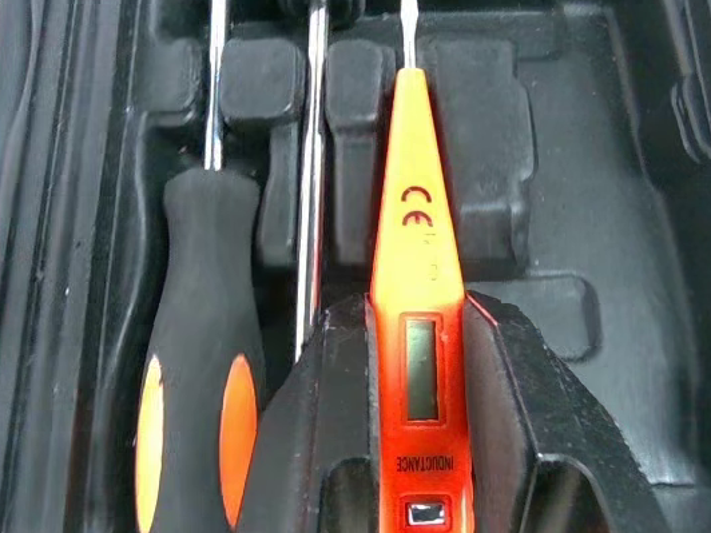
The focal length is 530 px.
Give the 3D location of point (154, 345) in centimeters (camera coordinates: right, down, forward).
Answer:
(-3.7, 1.5, 9.7)

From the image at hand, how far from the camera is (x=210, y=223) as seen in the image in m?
0.10

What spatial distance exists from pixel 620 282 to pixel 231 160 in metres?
0.09

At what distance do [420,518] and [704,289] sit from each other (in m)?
0.07

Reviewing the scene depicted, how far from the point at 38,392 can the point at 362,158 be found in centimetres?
7.4

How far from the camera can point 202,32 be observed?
13.0cm

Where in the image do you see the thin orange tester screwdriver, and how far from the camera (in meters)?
(418,347), 0.089 meters

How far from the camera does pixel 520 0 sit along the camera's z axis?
12.9 cm

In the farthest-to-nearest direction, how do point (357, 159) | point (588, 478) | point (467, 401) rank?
point (357, 159) → point (467, 401) → point (588, 478)

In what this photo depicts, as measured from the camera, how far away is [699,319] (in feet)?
0.35

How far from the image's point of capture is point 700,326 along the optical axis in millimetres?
105

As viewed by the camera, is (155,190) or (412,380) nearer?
(412,380)

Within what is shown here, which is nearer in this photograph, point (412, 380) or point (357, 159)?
point (412, 380)

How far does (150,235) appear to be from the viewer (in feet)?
0.35

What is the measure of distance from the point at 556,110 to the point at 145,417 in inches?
4.35

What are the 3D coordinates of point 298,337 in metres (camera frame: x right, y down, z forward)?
(-0.011, 0.013, 0.099)

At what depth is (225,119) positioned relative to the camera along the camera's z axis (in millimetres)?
113

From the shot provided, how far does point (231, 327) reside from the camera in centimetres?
9.8
